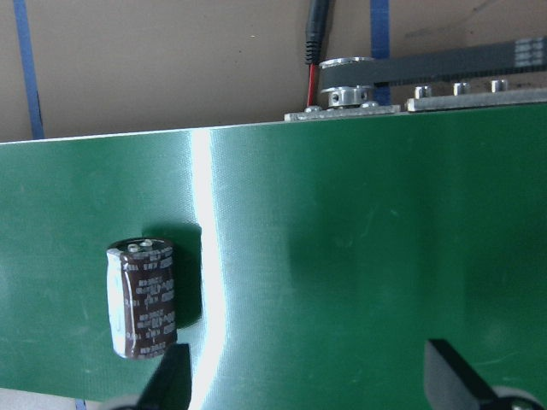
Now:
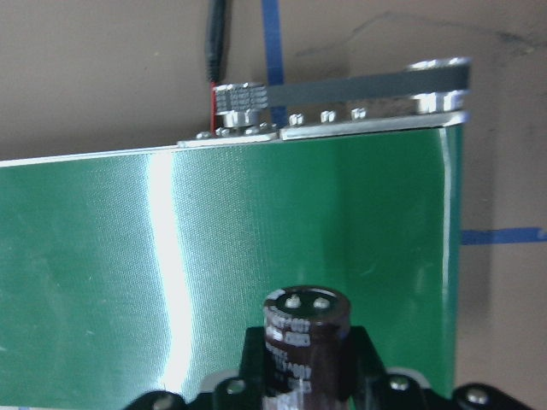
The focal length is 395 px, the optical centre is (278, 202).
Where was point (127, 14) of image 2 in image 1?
out of view
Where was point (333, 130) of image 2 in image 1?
[473, 101]
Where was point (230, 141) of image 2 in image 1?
[345, 114]
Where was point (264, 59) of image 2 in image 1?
[369, 41]
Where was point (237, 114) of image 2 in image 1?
[344, 91]
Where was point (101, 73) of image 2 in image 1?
[193, 56]
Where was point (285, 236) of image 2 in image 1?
[403, 225]
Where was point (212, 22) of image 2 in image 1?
[317, 1]
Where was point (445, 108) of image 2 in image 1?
out of view
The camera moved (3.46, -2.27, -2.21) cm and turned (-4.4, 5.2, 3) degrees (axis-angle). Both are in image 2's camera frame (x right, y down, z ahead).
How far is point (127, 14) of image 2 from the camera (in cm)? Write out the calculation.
Match in image 1: out of view, so can't triangulate
Depth by eye ≈ 24.5 cm
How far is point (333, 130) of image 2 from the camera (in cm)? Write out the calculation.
Match in image 1: (473, 101)
Lens distortion: small
Without the rotation = (473, 101) rotated by (4.4, -5.2, -3) degrees = (428, 64)
Disparity in x = 428 - 333 = 95 px
Pixels from centre = 428 - 278 = 150 px
Depth = (focal length * move right - pixels from centre * move ahead) / disparity = (395 * 3.46 - 150 * (-2.21)) / 95 = (1366.7 - (-331.5)) / 95 = 1698.2 / 95 = 17.9 cm
